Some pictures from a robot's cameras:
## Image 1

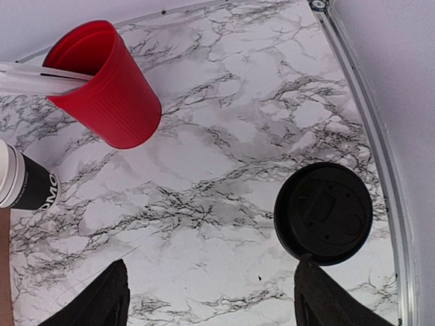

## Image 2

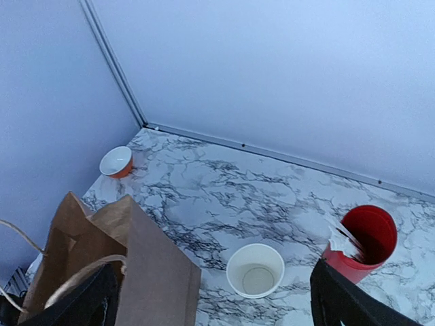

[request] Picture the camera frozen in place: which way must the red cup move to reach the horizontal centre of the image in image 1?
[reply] Right
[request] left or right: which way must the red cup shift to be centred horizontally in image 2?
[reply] Left
